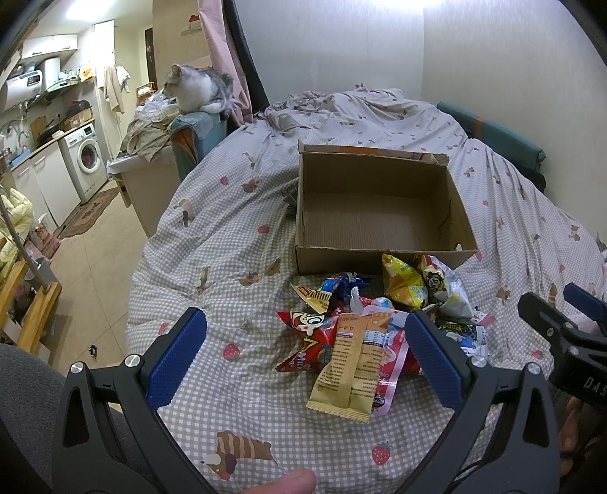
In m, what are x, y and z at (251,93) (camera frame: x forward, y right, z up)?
(1.130, -0.307, 0.874)

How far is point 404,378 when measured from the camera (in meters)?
0.226

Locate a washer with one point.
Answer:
(87, 160)

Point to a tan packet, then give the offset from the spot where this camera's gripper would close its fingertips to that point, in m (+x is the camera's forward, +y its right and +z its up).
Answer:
[353, 365], offset (0.062, 0.045, -0.077)

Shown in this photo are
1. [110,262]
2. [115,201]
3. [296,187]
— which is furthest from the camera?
[115,201]

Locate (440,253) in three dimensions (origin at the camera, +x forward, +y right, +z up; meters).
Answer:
(0.288, 0.191, -0.013)

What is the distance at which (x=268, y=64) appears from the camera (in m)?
1.267

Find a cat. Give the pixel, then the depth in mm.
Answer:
(197, 89), 513 mm

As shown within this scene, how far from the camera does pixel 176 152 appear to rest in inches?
19.64

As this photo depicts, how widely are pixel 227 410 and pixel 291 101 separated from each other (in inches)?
58.12

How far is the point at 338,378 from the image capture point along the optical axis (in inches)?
7.40

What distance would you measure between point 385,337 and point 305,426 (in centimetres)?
12.6

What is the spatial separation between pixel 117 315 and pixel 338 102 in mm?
1581

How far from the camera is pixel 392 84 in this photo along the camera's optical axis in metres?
1.451

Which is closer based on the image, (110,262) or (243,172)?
(243,172)

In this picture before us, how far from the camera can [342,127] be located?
1012 mm

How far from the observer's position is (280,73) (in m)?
1.331

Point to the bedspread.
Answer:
[227,243]

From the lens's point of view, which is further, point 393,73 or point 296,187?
point 393,73

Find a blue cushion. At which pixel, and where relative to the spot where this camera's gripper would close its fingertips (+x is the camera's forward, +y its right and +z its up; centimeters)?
(201,129), offset (37.1, -26.2, 32.4)

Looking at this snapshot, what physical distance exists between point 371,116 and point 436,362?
4.535 feet

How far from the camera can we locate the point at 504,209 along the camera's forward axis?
1.518ft
